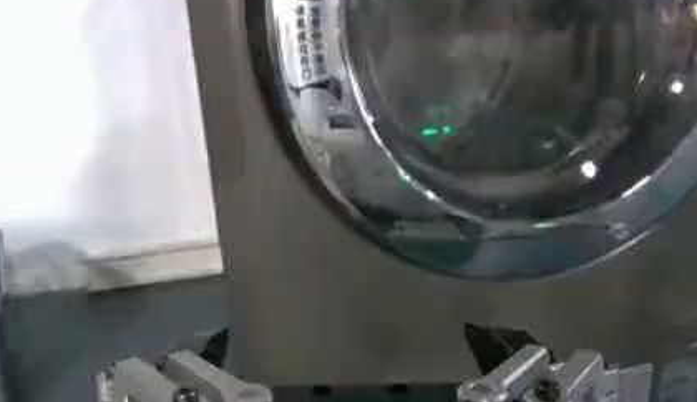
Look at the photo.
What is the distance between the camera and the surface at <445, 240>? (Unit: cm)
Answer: 58.5 centimetres
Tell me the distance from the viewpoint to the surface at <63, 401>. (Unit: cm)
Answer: 91.7 centimetres
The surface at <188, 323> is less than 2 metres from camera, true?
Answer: Yes
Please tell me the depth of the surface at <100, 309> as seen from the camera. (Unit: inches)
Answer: 49.5 inches
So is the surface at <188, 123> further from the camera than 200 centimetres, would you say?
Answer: No
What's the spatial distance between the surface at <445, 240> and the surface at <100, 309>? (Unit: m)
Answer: 0.983 metres
